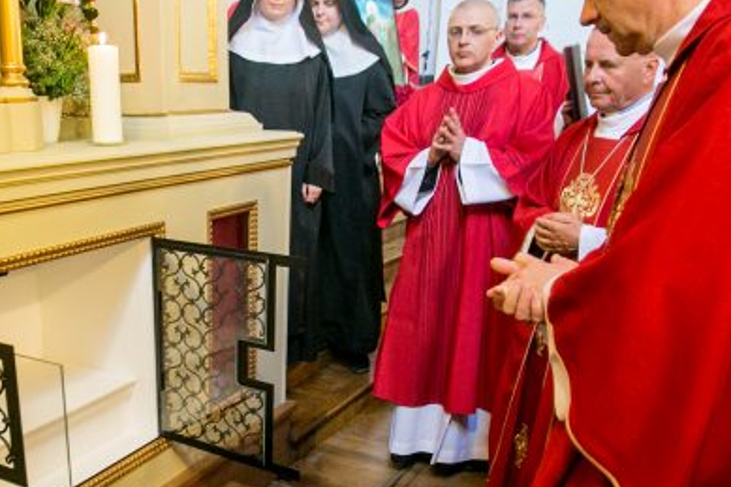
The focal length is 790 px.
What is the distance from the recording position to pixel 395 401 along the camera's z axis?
3848 millimetres

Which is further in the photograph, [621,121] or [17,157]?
[621,121]

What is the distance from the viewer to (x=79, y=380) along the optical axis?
9.08ft

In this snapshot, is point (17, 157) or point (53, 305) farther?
point (53, 305)

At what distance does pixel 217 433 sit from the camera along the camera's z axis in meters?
3.06

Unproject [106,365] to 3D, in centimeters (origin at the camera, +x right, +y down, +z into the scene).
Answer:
(-99, 46, 286)

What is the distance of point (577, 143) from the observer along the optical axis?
10.9 ft

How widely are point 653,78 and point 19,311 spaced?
2453mm

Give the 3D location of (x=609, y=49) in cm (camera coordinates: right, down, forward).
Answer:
(84, -66, 318)

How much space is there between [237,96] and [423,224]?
1648 millimetres

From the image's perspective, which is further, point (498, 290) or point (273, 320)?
point (273, 320)

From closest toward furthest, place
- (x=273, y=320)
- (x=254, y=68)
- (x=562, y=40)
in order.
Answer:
(x=273, y=320)
(x=254, y=68)
(x=562, y=40)

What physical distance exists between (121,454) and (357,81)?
3.06 metres

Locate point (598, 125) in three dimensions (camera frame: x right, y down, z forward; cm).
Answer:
(84, -41, 326)

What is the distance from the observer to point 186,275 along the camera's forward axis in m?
2.90

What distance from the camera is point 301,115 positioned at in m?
4.85

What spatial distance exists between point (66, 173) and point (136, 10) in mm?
985

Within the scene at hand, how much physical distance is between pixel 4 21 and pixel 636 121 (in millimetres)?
2183

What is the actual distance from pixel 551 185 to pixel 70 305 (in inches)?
77.2

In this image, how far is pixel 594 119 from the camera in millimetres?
3283

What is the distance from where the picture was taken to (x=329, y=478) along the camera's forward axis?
3.68 m

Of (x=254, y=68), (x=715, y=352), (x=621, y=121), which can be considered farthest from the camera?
(x=254, y=68)

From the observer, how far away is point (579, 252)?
2.35 meters
